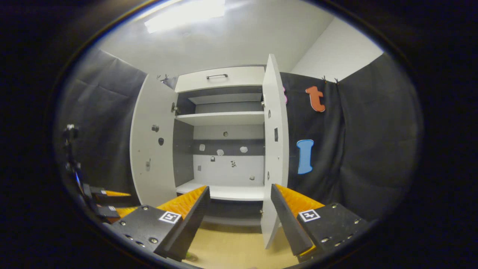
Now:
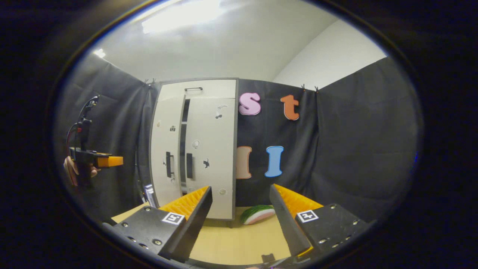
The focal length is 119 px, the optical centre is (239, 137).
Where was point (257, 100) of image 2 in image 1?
[283, 91]
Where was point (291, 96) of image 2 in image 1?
[314, 87]
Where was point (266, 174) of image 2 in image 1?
[297, 171]
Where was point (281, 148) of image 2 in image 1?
[311, 141]
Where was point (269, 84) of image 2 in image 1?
[290, 75]
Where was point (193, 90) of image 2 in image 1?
[217, 78]
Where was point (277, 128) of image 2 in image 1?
[305, 120]
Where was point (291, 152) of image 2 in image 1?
[321, 147]
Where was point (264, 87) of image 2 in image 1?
[287, 79]
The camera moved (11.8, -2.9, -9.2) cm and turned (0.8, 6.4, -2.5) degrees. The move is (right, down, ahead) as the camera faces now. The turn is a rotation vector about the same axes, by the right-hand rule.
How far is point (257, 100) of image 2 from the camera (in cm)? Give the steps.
Same point in image 1: (283, 91)
Lens distortion: too large to triangulate
Depth ≈ 101.4 cm
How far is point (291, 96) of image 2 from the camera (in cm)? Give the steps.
Same point in image 1: (314, 87)
Lens distortion: too large to triangulate
Depth ≈ 104.9 cm
